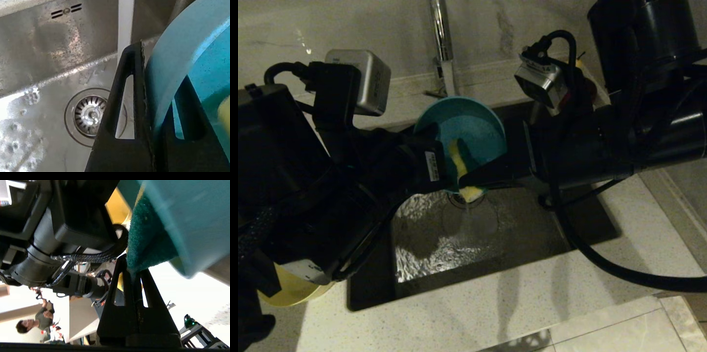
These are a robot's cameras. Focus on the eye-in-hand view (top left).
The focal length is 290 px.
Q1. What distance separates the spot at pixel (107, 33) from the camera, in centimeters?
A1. 52.2 centimeters

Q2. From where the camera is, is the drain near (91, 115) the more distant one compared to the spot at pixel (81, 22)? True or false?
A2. true

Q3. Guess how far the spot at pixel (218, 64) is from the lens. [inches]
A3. 7.1 inches

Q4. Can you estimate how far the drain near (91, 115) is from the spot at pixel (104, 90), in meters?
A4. 0.056 meters

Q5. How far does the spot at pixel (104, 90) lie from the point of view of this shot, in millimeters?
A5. 577 millimeters

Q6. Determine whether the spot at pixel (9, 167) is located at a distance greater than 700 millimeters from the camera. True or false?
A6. false

